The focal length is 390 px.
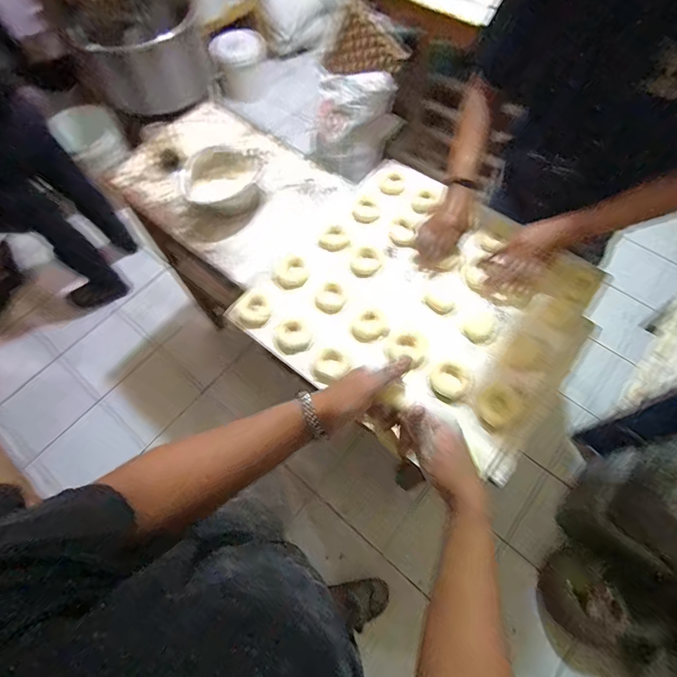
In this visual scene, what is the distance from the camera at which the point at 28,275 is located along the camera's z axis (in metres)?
2.012

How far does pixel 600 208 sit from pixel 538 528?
1.219 meters

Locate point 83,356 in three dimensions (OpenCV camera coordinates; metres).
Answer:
(-1.227, 0.087, 1.891)

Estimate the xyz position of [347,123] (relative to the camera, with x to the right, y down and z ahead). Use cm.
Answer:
(3.9, -96.2, 176.2)

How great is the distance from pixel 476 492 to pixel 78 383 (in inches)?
79.94

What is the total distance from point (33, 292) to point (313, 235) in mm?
1849

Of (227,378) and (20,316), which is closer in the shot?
(227,378)

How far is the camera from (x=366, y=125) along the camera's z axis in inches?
69.77

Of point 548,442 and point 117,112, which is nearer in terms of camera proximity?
point 548,442

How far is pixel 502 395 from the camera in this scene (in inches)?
28.22

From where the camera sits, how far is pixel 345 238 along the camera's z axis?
88.6cm

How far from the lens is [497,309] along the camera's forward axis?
0.805 meters

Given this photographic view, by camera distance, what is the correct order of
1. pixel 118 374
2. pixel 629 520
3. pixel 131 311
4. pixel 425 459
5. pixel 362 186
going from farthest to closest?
pixel 131 311, pixel 118 374, pixel 629 520, pixel 362 186, pixel 425 459

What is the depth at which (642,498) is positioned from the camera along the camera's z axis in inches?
44.63

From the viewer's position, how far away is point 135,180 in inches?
42.60

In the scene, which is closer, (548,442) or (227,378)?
(548,442)

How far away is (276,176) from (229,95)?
1.885 metres

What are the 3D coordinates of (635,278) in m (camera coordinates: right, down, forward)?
(1.403, -0.286, 1.865)

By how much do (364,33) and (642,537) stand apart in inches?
80.46

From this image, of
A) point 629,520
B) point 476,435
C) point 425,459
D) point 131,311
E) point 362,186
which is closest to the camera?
point 425,459

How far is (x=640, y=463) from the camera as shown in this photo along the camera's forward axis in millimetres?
1139

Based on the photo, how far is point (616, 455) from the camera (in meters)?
1.245

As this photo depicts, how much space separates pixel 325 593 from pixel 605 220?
75.9 cm
